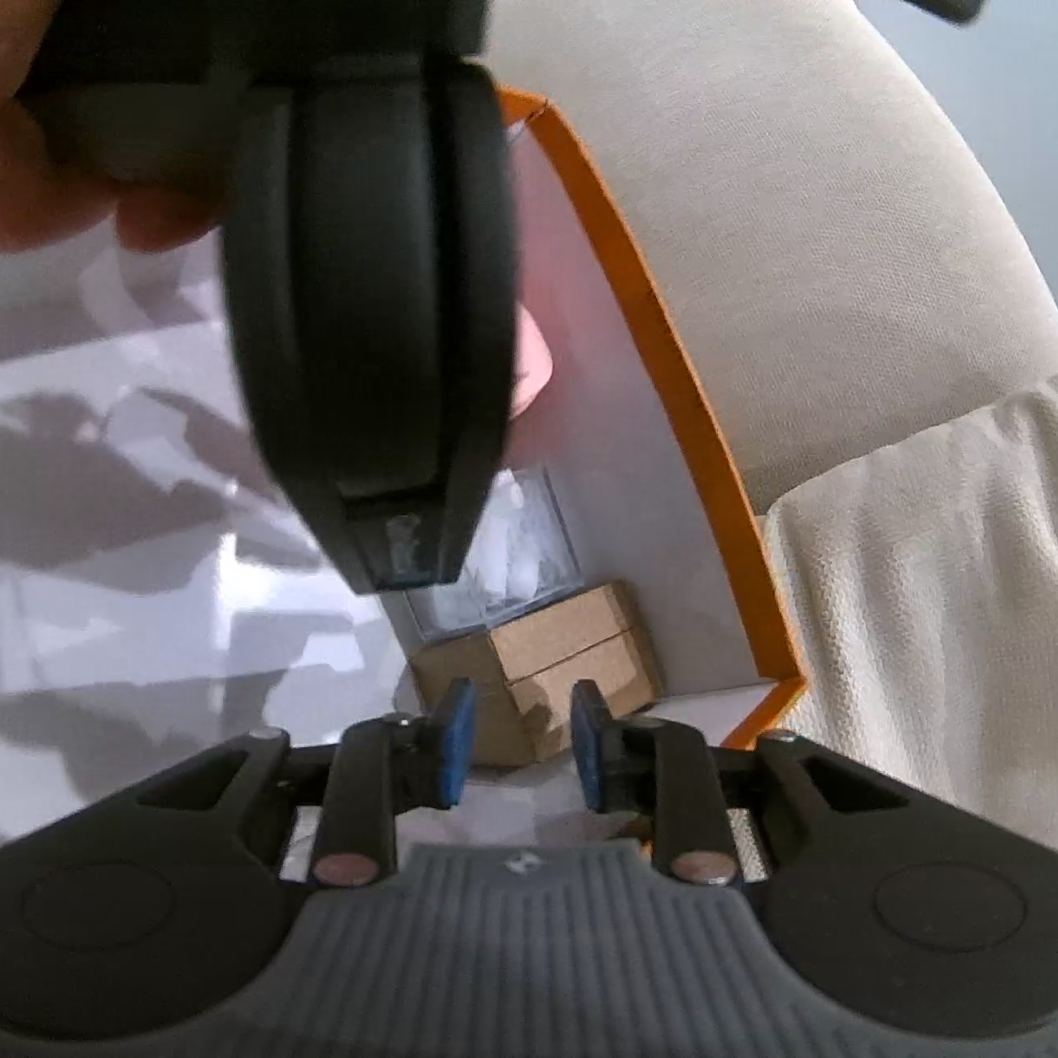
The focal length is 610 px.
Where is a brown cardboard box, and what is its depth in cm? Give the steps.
Location: (526, 666)
Edges: (517, 619), (563, 748)
Size in the image = sqrt((563 - 517)^2 + (748 - 619)^2) = 137 px
Physical size ≈ 3.5 cm
Distance = focal length * physical size / size in the image = 610 * 3.5 / 137 = 15.6 cm
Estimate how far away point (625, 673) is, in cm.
16.4
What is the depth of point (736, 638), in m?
0.153
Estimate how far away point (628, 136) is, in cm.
26.4
